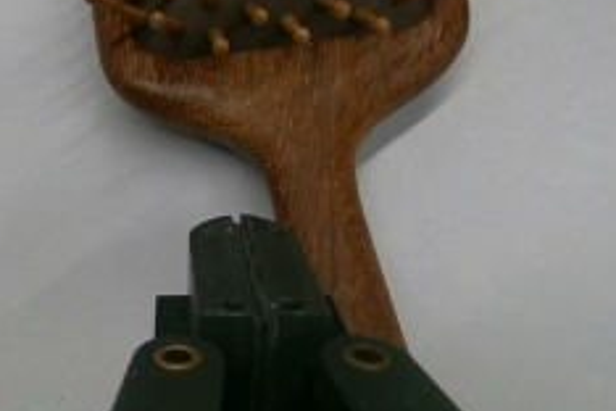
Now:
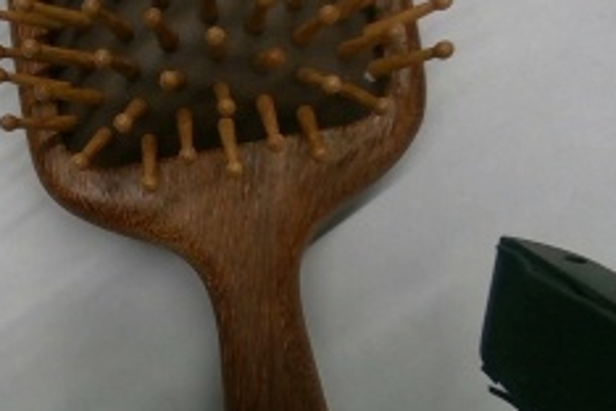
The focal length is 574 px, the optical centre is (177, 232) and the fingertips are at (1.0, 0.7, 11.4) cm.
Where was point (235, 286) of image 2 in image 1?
[296, 162]
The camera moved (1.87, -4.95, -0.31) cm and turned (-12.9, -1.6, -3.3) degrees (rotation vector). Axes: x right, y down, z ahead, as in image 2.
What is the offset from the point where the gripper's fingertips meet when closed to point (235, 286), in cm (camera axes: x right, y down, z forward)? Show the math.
In image 1: (296, 162)
Lens distortion: small
Corrected for the turn = (296, 162) rotated by (12.9, 1.6, 3.3) degrees = (328, 32)
Disparity in y = 32 − 286 = -254 px
Pixels from centre = 32 − 232 = -200 px
Depth = (focal length × move down − pixels from centre × move ahead) / disparity = (574 × (-4.95) − (-200) × (-0.31)) / (-254) = (-2841.3 − 62) / (-254) = -2903.3 / (-254) = 11.4 cm
Right of the camera = (x − centre x) × depth / focal length = (235 − 177) × 11.4 / 574 = 1.2 cm
Down from the camera = (y − centre y) × depth / focal length = (286 − 232) × 11.4 / 574 = 1.1 cm
From the fingertips = (right, down, depth) − fingertips = (1.2, 1.1, 11.4) − (1.0, 0.7, 11.4) = (0.2, 0.4, 0.0) cm
Between the fingers? yes
